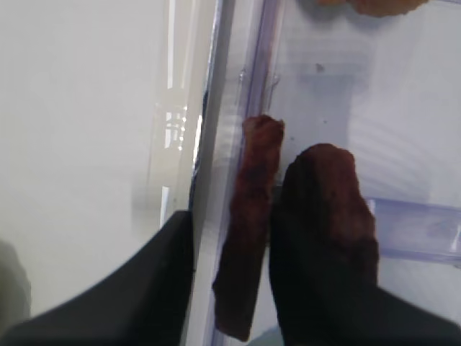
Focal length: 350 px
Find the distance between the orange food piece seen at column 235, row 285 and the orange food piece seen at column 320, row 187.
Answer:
Around 4.5cm
